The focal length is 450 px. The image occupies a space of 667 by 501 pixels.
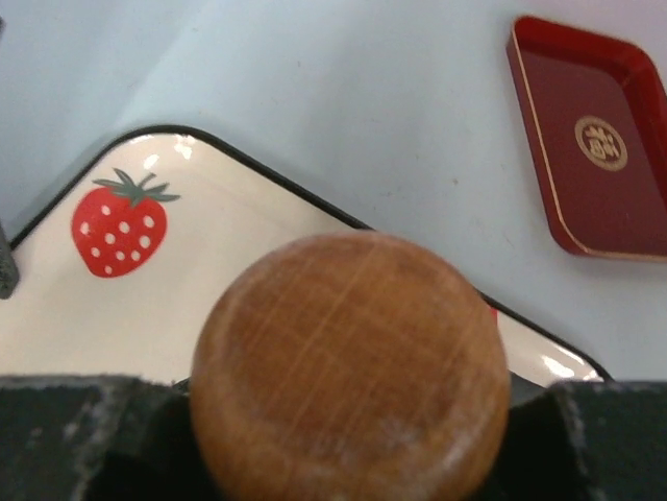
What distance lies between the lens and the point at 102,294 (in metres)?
0.24

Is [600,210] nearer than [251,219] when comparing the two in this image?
No

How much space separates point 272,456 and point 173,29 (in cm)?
33.7

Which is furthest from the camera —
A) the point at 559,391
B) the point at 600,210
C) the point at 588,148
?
the point at 588,148

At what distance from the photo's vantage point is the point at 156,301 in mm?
244

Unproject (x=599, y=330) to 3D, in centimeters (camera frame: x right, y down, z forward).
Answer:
(19.2, 5.7, 30.9)

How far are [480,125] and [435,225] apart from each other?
11.0 cm

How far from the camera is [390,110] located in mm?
341

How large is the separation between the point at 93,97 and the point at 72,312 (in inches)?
5.41

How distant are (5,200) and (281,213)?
0.15 meters

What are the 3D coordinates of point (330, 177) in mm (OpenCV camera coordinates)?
(-1, -49, 304)

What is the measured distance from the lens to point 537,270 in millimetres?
316

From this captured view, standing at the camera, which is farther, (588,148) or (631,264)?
(588,148)

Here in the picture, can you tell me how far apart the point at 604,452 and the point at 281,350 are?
0.129ft

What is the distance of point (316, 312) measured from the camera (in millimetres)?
64

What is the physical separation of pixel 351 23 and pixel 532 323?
274 millimetres

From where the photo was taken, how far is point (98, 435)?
40 mm

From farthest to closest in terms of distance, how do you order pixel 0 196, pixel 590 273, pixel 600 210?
pixel 600 210 > pixel 590 273 > pixel 0 196

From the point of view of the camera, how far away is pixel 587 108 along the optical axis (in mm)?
402

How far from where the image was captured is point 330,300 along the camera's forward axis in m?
0.07

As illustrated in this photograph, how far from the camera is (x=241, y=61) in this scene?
0.32 meters

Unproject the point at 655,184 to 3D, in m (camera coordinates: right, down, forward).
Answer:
(0.290, -0.060, 0.383)

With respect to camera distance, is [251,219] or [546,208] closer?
[251,219]
